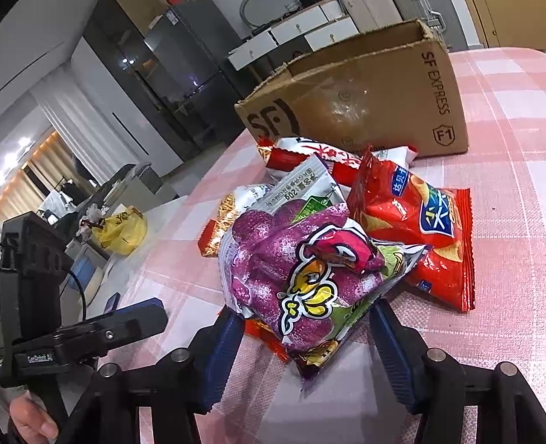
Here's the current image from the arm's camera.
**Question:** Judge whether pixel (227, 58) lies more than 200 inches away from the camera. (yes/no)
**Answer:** No

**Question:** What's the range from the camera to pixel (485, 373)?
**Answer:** 2.1 inches

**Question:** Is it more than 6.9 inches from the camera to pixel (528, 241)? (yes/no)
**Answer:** No

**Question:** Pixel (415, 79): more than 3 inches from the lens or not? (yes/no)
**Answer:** Yes

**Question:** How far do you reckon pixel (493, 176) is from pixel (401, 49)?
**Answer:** 4.4 inches

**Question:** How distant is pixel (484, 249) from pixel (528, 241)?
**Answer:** 1.2 inches

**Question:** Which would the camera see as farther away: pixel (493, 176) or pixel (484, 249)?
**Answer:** Pixel (493, 176)

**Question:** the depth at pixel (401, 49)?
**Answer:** 5.1 inches

